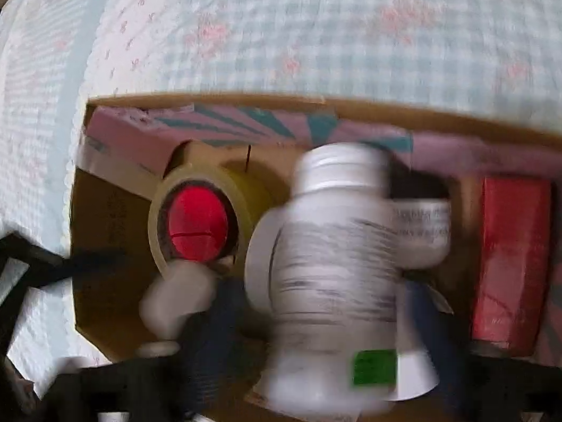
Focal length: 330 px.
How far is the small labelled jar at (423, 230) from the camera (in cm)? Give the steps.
Actual size ≈ 5.2 cm
Opposite edges: (417, 171), (427, 268)
Apparent size = √((427 - 417)² + (268 - 171)²) = 98 px
Distance from the camera = focal length · actual size / apparent size = 330 · 5.2 / 98 = 17.5 cm
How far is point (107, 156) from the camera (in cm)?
20.5
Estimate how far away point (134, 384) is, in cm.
5.8
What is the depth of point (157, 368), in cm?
6.5
